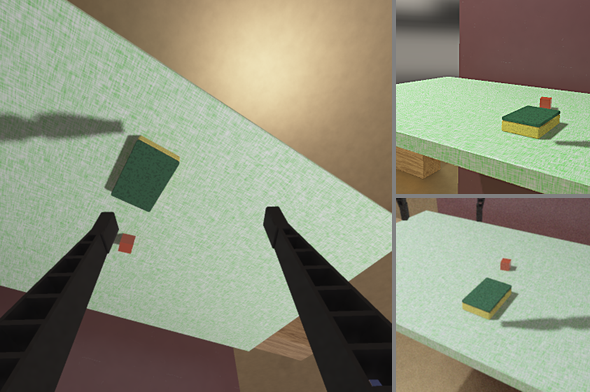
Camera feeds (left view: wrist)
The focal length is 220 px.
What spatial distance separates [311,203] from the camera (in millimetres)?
411

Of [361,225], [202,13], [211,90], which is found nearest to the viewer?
[361,225]

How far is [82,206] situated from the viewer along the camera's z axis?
39.6 centimetres

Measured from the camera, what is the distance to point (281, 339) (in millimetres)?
1584

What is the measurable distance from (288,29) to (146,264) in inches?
46.62

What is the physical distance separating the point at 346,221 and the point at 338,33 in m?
1.06

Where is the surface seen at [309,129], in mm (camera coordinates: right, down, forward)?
(645, -381, 1262)

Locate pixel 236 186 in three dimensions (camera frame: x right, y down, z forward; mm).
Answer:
(71, -16, 386)

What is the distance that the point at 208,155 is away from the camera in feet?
1.16

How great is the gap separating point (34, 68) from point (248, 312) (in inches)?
26.17

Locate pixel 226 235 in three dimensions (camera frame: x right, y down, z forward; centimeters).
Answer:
(6.1, 7.8, 44.4)

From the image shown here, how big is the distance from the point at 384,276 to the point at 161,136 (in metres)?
2.54

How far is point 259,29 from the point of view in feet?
3.32

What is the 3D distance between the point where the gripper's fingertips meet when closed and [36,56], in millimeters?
300

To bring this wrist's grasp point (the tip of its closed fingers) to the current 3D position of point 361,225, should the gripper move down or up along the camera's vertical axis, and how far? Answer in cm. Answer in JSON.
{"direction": "down", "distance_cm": 4.4}

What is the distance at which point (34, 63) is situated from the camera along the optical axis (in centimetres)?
28.0

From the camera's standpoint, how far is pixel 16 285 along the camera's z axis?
504mm

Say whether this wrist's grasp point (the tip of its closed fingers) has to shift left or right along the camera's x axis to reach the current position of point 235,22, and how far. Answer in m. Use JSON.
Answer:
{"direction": "right", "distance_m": 0.179}

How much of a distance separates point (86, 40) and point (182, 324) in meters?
0.65

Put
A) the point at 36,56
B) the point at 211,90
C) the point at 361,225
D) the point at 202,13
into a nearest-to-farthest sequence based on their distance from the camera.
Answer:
the point at 36,56, the point at 361,225, the point at 202,13, the point at 211,90

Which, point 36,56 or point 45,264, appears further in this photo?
point 45,264

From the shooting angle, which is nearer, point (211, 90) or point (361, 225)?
point (361, 225)

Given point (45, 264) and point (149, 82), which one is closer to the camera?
point (149, 82)

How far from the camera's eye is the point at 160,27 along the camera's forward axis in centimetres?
99.6

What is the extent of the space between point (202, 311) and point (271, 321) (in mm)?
204

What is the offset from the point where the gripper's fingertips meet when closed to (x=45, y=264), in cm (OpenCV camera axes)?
(-31.5, 13.0, 32.0)

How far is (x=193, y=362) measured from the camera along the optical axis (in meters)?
0.68
